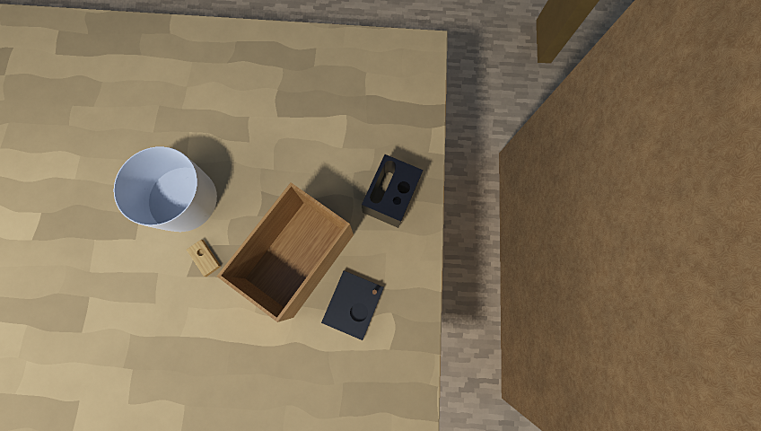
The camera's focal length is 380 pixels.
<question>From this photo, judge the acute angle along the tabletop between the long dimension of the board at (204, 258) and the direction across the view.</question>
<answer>roughly 53°</answer>
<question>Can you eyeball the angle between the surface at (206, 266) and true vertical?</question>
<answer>roughly 89°</answer>
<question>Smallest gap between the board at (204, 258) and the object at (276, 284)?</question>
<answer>roughly 48 millimeters</answer>
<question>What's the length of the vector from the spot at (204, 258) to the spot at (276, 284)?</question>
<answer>roughly 145 millimeters</answer>
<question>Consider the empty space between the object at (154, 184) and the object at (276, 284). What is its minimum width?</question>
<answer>roughly 122 millimeters</answer>
